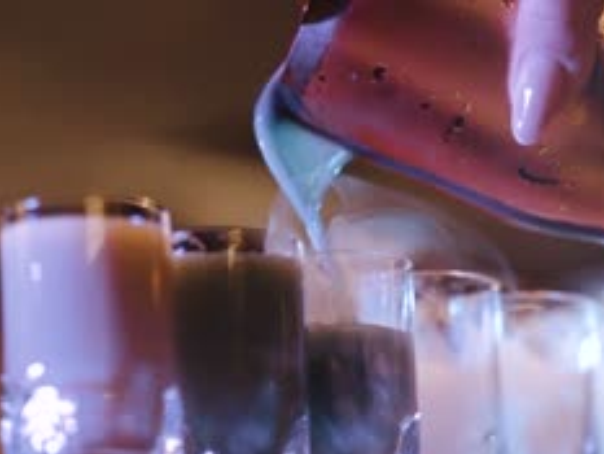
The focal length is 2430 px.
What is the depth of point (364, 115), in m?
0.734
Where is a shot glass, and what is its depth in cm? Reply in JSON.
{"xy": [81, 335], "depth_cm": 61.9}
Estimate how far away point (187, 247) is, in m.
0.670
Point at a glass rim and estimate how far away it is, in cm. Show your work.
Position in the image: (86, 208)
Opposite edges: (3, 208), (167, 208)
Apparent size = 167 - 3 = 164 px
Real size ~ 4.2 cm
Depth = focal length * real size / apparent size = 2430 * 4.2 / 164 = 62.2 cm
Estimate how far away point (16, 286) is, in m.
0.627
